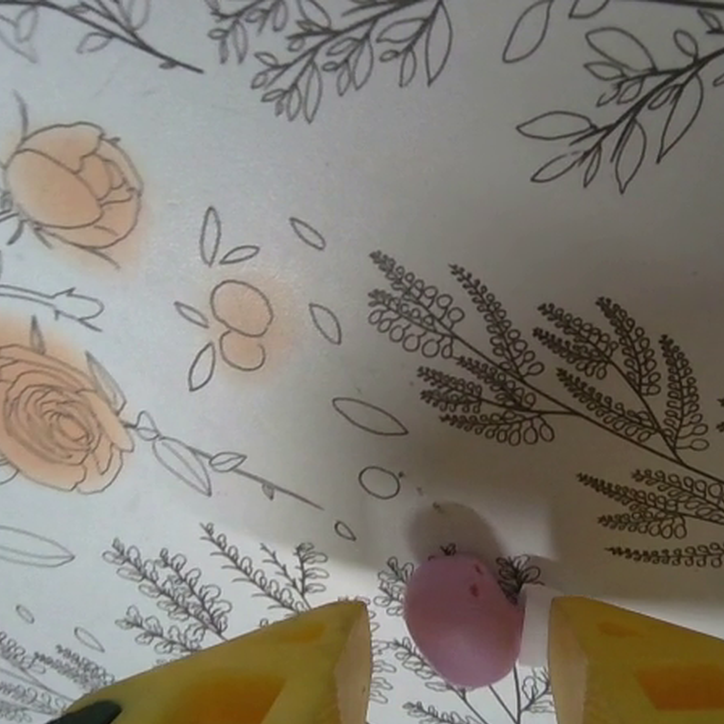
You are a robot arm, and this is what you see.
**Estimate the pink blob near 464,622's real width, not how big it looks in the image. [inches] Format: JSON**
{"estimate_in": 0.6}

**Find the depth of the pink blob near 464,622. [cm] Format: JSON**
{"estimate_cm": 9.3}

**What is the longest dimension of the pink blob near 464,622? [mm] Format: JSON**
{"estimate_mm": 21}

